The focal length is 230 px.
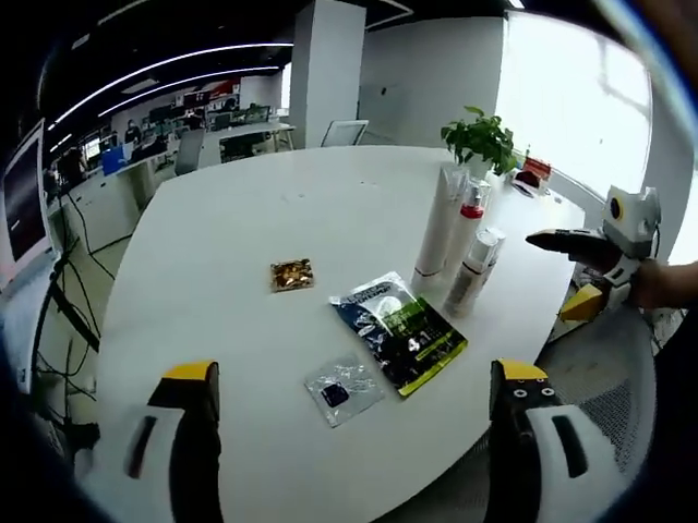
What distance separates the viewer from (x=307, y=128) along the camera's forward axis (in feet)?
8.10

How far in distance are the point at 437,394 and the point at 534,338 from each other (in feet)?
0.65

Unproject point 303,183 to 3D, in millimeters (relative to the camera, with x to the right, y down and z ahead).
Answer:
(-151, -230, 649)

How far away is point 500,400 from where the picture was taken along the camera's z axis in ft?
0.21

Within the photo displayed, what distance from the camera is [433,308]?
11.88 inches

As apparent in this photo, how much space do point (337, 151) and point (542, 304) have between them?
1.02m

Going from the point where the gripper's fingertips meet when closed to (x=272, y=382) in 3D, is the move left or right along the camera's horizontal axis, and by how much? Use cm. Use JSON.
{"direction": "left", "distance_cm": 8.6}

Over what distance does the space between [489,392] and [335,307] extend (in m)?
0.23

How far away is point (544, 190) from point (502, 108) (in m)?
1.41

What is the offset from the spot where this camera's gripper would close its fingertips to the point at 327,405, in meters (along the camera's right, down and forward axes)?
(-0.024, 0.096, 0.074)

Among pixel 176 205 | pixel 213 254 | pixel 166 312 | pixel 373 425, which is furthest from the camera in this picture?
pixel 176 205

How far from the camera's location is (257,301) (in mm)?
298

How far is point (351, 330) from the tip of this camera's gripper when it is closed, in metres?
0.15

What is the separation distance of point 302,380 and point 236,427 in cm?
9.3

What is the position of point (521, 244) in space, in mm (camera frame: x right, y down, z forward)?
(432, -42, 481)

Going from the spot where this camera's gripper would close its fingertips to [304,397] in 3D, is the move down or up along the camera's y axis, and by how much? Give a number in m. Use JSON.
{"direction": "down", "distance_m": 0.090}

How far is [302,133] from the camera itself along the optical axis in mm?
2554

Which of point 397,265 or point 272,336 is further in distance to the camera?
point 397,265

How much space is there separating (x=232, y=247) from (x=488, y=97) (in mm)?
2820

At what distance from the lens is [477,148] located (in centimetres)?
81.9

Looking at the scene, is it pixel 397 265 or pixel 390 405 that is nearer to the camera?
pixel 390 405

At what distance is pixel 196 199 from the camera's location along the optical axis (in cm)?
55.6

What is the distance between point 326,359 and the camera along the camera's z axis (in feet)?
0.79

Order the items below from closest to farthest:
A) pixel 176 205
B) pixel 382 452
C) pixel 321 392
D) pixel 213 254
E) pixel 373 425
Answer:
pixel 382 452 < pixel 373 425 < pixel 321 392 < pixel 213 254 < pixel 176 205

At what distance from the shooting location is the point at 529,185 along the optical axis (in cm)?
110.8

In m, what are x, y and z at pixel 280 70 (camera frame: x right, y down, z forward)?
(-1.824, -4.722, 4.027)

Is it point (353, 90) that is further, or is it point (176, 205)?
point (353, 90)
